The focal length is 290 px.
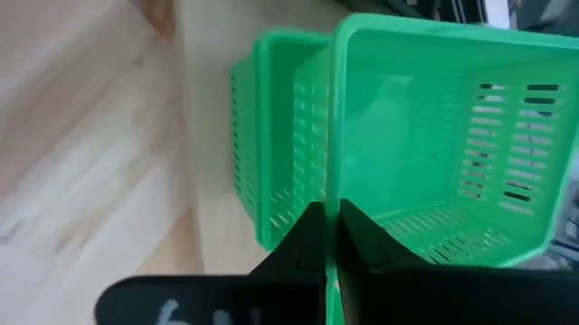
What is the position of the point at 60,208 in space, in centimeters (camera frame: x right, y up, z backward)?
(-15.0, -3.0, -19.0)

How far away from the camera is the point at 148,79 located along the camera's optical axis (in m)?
0.204

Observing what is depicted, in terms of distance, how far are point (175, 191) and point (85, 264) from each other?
0.078 m

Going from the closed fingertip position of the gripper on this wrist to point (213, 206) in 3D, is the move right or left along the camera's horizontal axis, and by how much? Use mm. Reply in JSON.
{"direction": "left", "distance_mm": 68}

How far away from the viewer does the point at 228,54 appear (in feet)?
0.679

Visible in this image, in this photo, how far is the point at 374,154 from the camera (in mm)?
188

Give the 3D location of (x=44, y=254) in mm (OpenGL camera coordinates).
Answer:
(-161, -59, -190)

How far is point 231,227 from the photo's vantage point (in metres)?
0.234

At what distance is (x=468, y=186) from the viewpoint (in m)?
0.208

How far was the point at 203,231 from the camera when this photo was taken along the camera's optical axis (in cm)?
21.9

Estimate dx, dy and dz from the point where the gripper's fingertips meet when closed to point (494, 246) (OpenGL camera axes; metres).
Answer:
(0.112, -0.031, -0.065)

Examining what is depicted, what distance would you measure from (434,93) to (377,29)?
0.128m

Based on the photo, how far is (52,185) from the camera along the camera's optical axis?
185 mm

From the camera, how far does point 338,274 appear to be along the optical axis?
0.279ft

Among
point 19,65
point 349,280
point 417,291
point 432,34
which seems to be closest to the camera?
point 417,291

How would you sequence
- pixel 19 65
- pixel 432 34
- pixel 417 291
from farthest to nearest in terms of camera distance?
1. pixel 19 65
2. pixel 432 34
3. pixel 417 291

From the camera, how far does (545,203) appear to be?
170 millimetres

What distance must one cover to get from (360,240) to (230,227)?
0.575 feet

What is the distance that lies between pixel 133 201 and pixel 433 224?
21.3 centimetres

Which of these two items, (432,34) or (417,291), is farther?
(432,34)

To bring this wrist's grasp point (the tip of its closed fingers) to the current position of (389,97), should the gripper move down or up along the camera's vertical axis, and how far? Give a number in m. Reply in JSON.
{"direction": "up", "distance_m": 0.060}

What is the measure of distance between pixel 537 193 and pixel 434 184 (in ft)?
0.191

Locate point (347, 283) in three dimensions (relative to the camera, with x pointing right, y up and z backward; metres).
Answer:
(0.015, -0.030, -0.074)

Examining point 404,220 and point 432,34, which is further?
point 404,220

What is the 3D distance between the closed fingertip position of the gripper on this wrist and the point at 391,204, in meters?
0.110

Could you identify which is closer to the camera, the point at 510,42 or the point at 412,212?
the point at 510,42

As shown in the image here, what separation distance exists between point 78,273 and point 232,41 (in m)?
0.197
